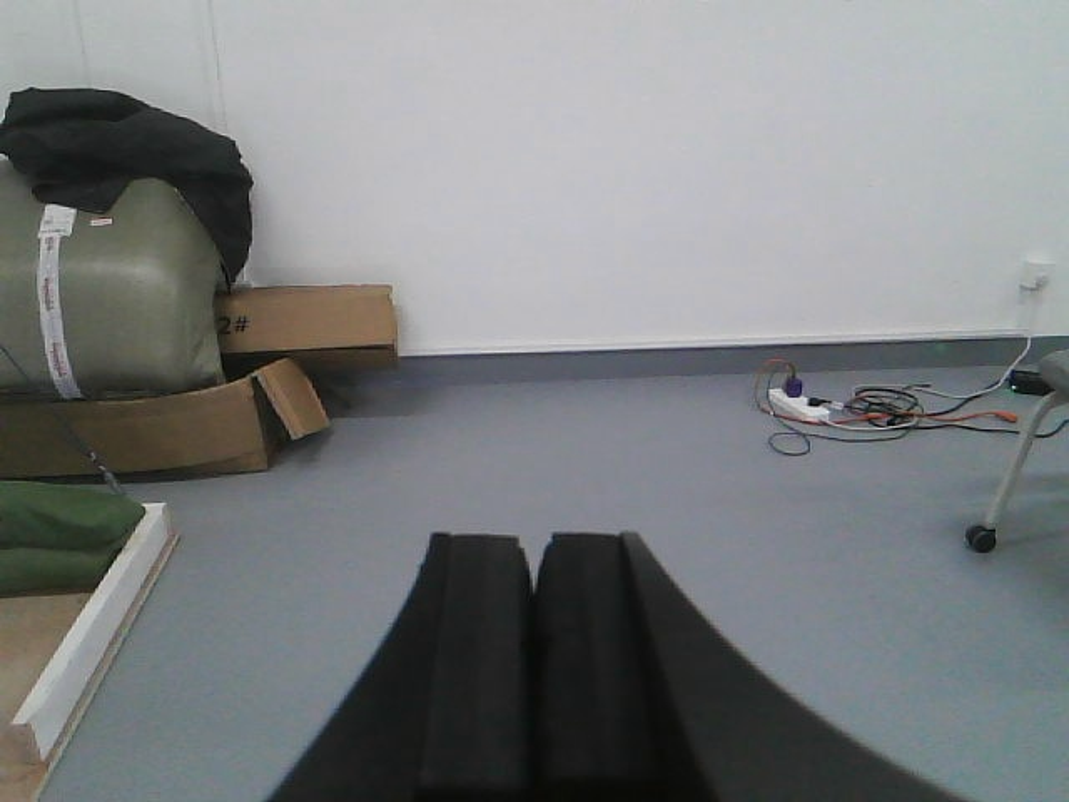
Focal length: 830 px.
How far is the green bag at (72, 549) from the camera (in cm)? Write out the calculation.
Real size ≈ 19.3 cm
Edge pixels: (72, 488), (72, 590)
Apparent size = 590 - 488 = 102 px
Depth = focal length × real size / apparent size = 830 × 19.3 / 102 = 157.0 cm
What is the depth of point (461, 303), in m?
2.55
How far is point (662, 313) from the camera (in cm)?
261.3
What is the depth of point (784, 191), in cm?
249.5
